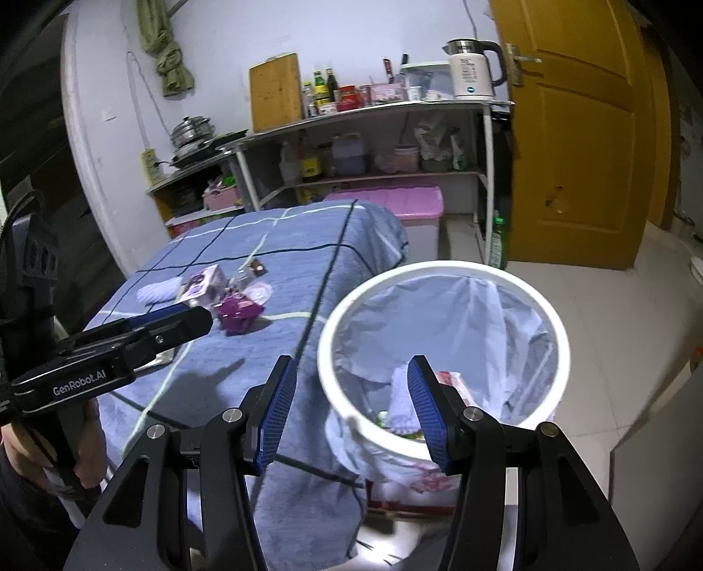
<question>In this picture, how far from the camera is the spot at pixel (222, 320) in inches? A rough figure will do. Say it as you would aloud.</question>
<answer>Eleven inches</answer>
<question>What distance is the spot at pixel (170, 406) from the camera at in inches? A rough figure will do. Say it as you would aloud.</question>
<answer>Nine inches</answer>
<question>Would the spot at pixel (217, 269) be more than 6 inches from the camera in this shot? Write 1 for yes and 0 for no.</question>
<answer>1</answer>
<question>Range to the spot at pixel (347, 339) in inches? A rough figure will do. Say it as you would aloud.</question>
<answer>Twelve inches</answer>
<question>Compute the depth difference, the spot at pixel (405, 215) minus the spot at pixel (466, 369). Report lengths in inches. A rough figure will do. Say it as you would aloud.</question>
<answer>Twenty-three inches</answer>
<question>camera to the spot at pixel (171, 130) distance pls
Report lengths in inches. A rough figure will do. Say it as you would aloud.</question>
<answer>Forty-eight inches</answer>
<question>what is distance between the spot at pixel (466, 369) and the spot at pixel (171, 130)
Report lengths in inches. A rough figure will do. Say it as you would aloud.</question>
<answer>Seventy-seven inches</answer>
